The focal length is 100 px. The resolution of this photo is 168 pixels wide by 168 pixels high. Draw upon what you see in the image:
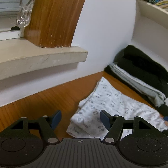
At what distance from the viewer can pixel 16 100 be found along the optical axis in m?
0.175

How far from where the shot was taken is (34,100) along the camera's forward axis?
19.7 cm

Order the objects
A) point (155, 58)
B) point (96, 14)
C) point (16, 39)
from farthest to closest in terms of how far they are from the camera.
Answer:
point (155, 58) → point (96, 14) → point (16, 39)

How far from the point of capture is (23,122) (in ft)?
0.248

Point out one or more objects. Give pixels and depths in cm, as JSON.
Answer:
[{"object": "wooden table", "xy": [27, 103], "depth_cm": 18.3}]

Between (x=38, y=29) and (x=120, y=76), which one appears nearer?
(x=38, y=29)

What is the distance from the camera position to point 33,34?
15.5 cm

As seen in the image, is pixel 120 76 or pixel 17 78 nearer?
pixel 17 78

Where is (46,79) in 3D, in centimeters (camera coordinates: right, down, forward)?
(-9.1, -1.0, 22.4)

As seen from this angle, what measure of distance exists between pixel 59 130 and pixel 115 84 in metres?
0.312

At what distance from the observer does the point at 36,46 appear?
15.5 cm

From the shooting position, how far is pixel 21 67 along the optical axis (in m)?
0.115

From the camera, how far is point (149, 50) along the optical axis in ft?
1.844

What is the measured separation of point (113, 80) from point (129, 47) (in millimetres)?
218

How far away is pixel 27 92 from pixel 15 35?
151 millimetres

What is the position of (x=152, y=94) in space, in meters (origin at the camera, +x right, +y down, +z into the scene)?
(0.313, 0.042, 0.360)

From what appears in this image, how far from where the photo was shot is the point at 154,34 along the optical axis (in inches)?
19.51

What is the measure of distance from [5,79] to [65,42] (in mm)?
139
